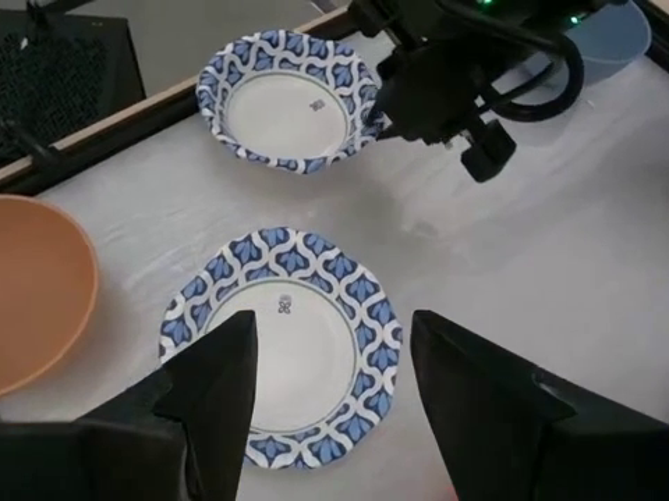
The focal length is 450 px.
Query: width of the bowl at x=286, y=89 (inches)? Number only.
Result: 7.5
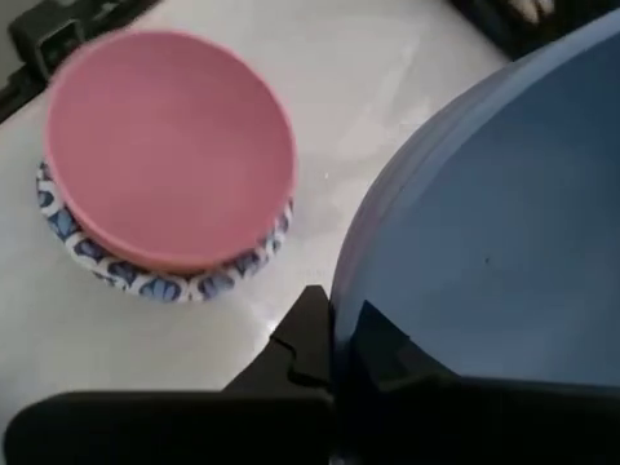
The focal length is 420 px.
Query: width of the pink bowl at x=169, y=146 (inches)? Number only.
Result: 5.5
